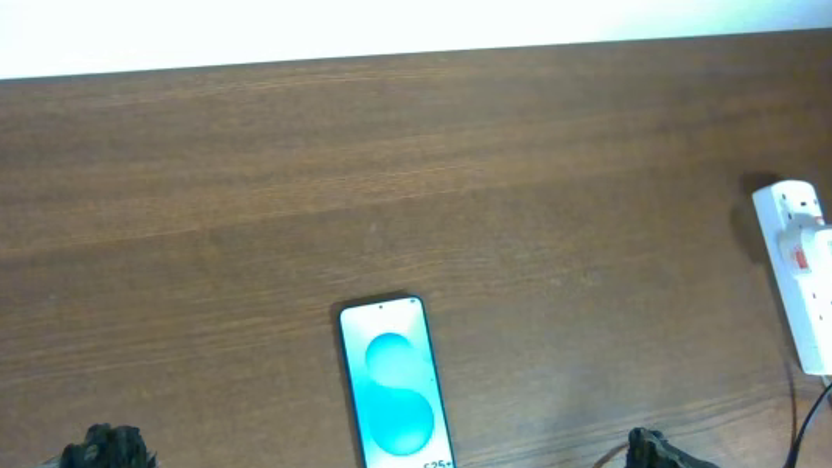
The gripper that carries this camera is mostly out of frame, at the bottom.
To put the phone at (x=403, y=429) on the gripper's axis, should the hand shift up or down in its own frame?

down

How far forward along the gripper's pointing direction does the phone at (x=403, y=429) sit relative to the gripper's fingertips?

25.2 cm

